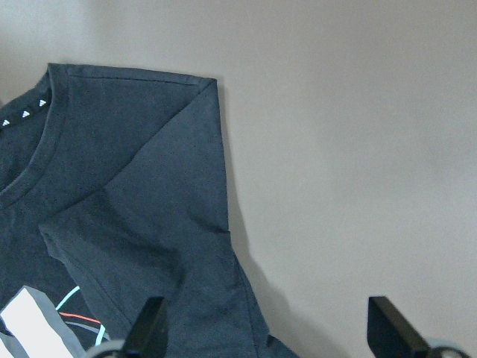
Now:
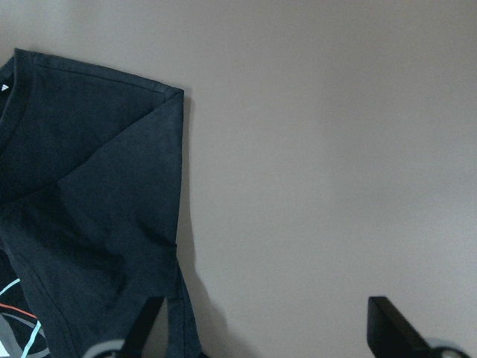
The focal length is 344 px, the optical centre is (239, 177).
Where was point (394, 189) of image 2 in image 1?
[416, 159]
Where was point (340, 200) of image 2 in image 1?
[361, 179]
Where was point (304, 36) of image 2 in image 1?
[294, 15]
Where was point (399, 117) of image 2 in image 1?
[407, 82]
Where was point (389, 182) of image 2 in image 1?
[409, 152]
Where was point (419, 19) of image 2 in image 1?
out of view
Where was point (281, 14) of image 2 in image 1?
out of view
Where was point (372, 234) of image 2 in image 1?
[400, 210]
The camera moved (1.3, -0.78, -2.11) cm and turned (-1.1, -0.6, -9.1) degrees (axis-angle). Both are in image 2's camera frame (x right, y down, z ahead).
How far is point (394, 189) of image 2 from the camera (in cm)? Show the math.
Match in image 1: (416, 159)
Lens distortion: small
Corrected for the turn = (416, 159) rotated by (1.1, 0.6, 9.1) degrees = (422, 181)
Parallax in x = 422 - 394 = 28 px
Pixels from centre = 422 - 239 = 183 px
Depth = (focal length * move right - pixels from centre * move ahead) / parallax = (344 * 1.3 - 183 * (-2.11)) / 28 = (447.2 - (-386.13)) / 28 = 833.33 / 28 = 29.8 cm
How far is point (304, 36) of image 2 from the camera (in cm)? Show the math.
Match in image 1: (294, 15)
Lens distortion: small
Corrected for the turn = (294, 15) rotated by (1.1, 0.6, 9.1) degrees = (324, 18)
Parallax in x = 324 - 304 = 20 px
Pixels from centre = 324 - 239 = 85 px
Depth = (focal length * move right - pixels from centre * move ahead) / parallax = (344 * 1.3 - 85 * (-2.11)) / 20 = (447.2 - (-179.35)) / 20 = 626.55 / 20 = 31.3 cm
